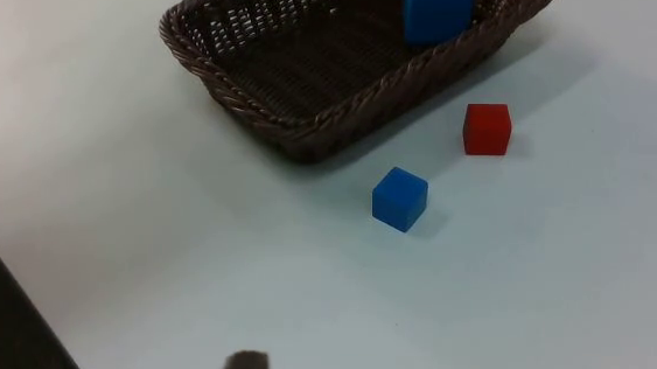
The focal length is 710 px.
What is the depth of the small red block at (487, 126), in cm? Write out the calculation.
Real span: about 3.8 cm
Endpoints: (487, 104), (487, 154)
Span in pixels = 154 - 104 = 50 px
Distance from the camera = focal length * real span / span in pixels = 710 * 3.8 / 50 = 54.0 cm
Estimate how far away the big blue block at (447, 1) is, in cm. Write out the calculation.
Real span: about 5.5 cm
Endpoints: (404, 1), (473, 1)
Span in pixels = 473 - 404 = 69 px
Distance from the camera = focal length * real span / span in pixels = 710 * 5.5 / 69 = 56.6 cm
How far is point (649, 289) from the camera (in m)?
0.46
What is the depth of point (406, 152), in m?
0.55
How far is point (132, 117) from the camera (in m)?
0.59
